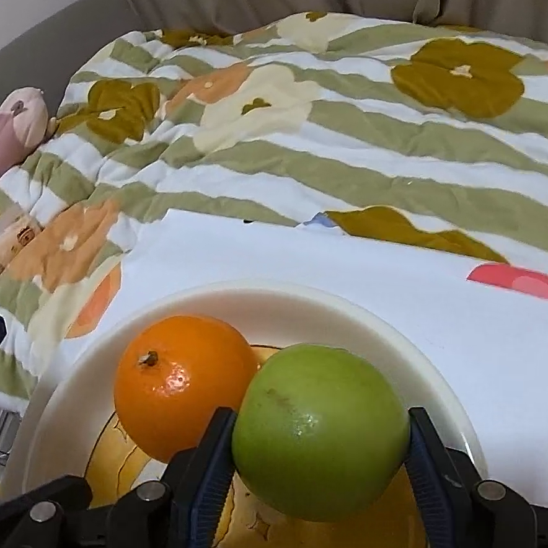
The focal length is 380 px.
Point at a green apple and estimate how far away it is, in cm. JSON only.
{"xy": [321, 432], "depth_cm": 9.1}
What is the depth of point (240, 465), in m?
0.100
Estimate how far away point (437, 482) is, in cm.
8.0
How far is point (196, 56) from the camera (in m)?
0.847
